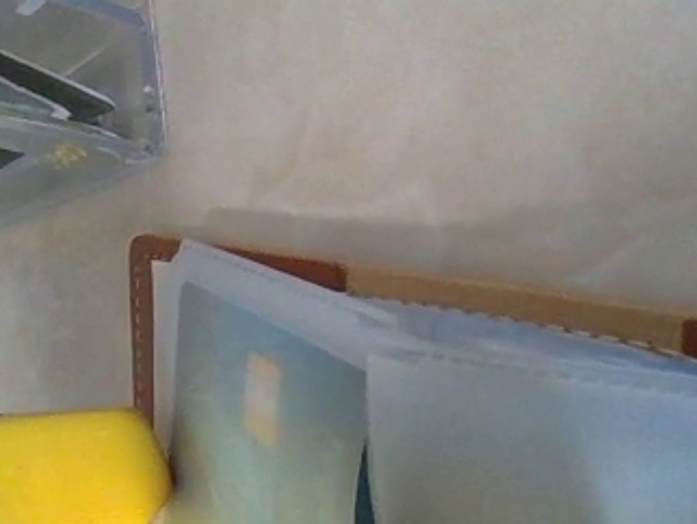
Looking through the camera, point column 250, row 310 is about 11.9 centimeters away.
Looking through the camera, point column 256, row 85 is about 12.0 centimeters away.
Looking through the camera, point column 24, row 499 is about 11.2 centimeters away.
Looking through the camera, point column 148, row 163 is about 14.6 centimeters away.
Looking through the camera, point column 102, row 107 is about 14.3 centimeters away.
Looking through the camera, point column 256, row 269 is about 11.8 centimeters away.
